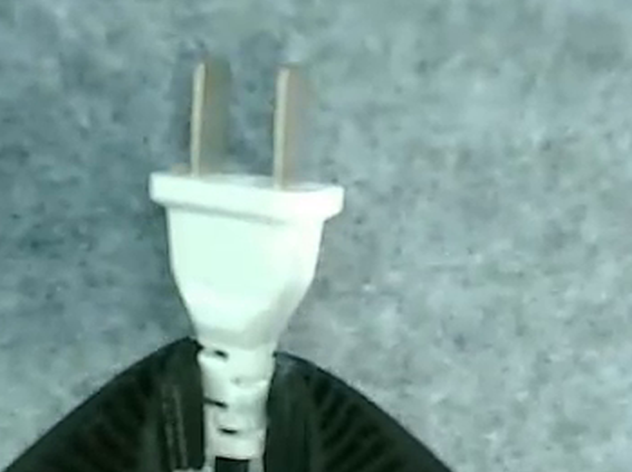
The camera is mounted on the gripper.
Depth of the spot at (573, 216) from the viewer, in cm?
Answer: 11.6
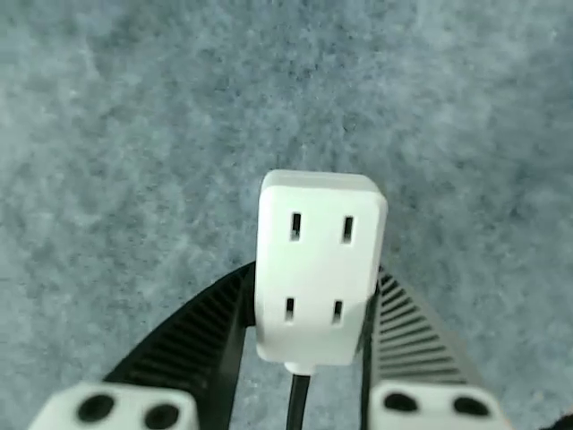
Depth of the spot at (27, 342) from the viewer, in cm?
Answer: 17.1
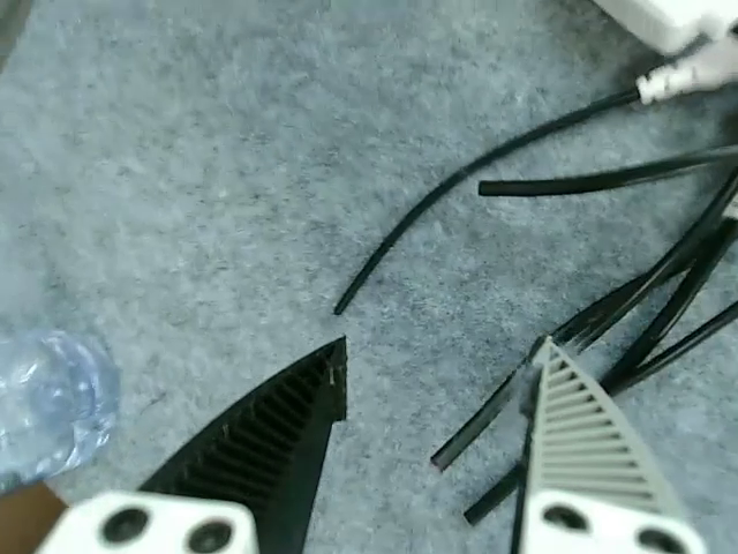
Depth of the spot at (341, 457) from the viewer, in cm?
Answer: 19.8
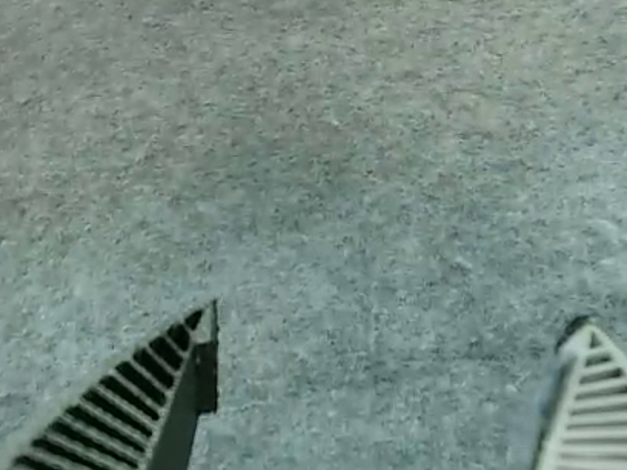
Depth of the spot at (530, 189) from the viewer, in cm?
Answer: 26.5
